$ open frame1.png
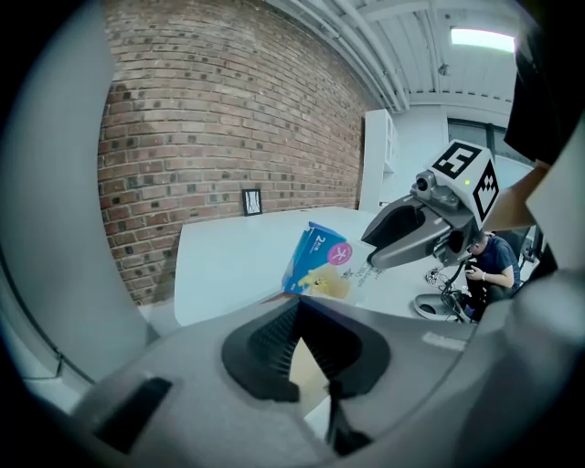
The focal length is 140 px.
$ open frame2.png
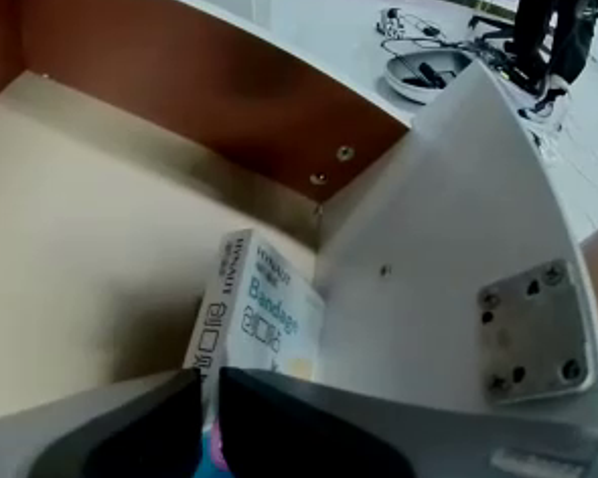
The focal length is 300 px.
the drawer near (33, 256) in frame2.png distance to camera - 13 cm
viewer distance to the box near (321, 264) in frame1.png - 15 cm
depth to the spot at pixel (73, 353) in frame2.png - 13 cm
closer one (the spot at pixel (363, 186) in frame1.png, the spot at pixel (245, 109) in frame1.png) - the spot at pixel (245, 109) in frame1.png
